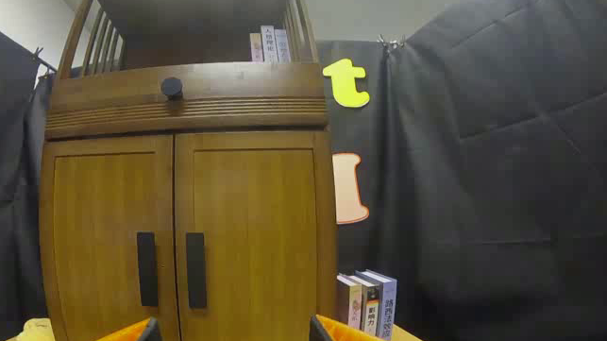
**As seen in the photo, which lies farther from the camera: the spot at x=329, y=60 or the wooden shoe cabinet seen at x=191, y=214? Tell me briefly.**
That's the spot at x=329, y=60.

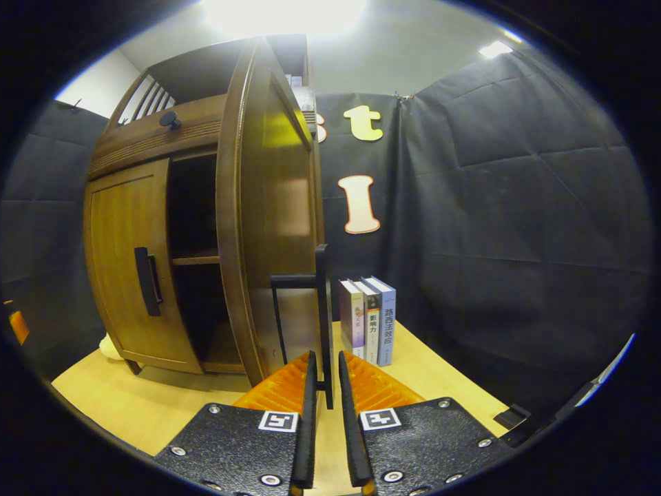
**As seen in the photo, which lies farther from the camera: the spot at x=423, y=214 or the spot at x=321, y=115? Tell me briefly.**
That's the spot at x=321, y=115.

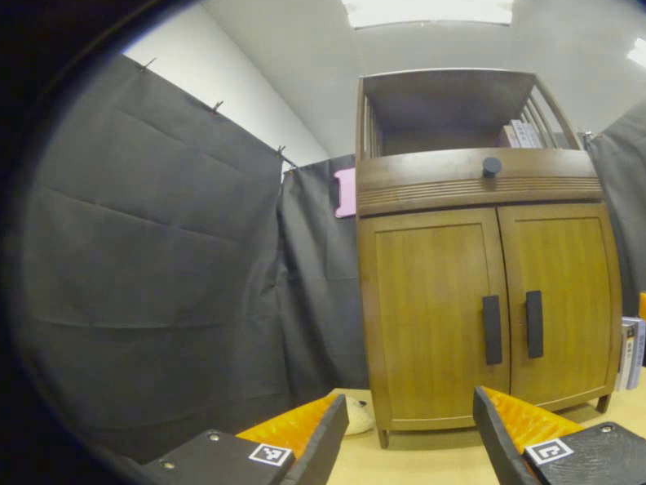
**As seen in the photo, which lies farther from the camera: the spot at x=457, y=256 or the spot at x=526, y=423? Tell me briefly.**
That's the spot at x=457, y=256.

